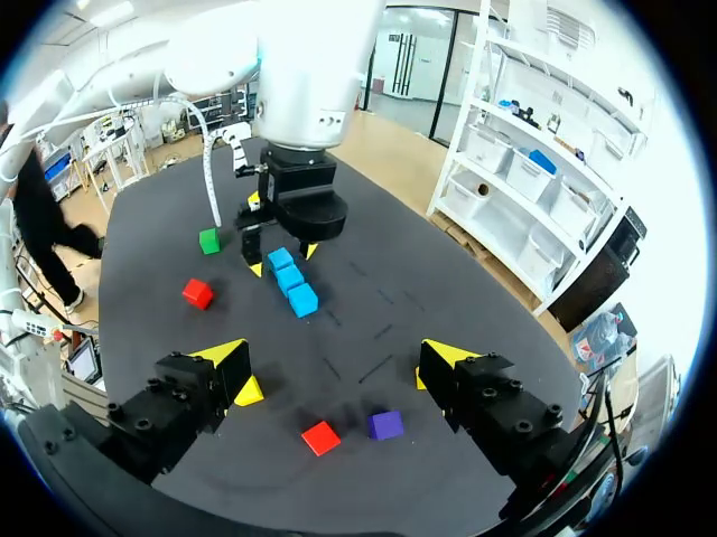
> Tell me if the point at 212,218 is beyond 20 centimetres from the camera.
yep
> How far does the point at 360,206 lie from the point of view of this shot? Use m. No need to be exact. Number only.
0.49
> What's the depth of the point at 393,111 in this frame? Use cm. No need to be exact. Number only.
320
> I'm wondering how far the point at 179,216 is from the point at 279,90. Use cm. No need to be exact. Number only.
42
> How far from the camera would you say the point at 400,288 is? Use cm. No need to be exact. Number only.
36
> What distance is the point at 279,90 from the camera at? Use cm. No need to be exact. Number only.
15
